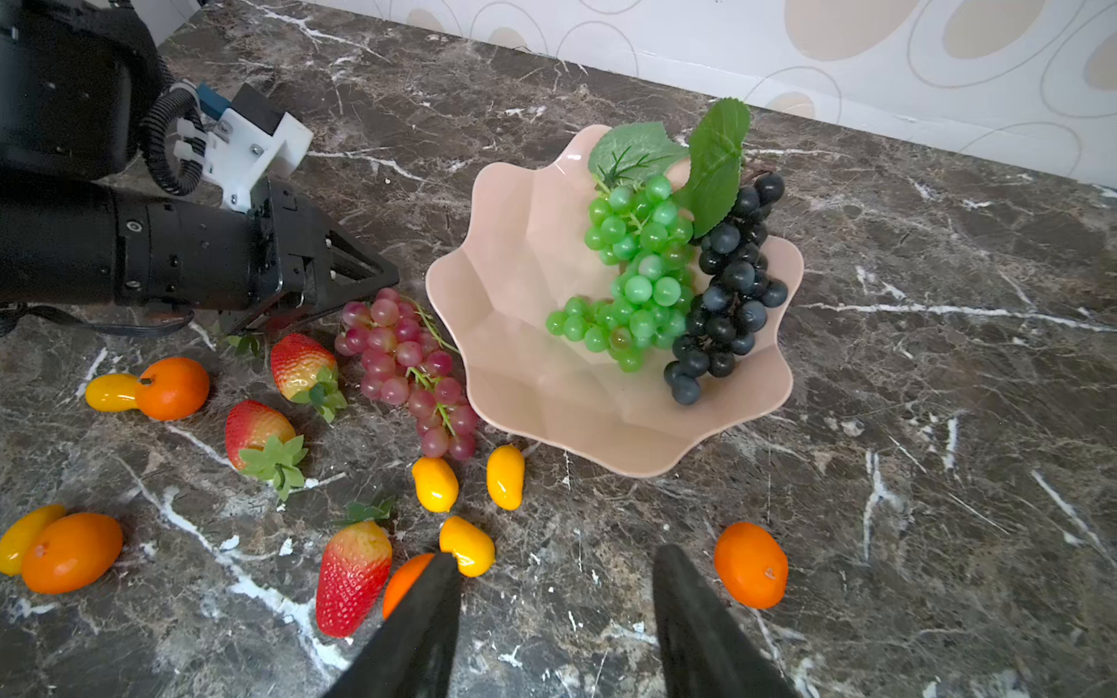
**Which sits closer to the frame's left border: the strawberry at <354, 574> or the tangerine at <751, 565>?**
the strawberry

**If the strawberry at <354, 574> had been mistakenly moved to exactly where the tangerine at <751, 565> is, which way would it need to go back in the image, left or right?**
left

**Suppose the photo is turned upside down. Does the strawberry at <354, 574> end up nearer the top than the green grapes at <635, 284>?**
yes

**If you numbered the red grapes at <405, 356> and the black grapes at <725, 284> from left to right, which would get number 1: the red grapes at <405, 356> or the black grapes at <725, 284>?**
the red grapes

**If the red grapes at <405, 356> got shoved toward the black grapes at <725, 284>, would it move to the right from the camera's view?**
yes

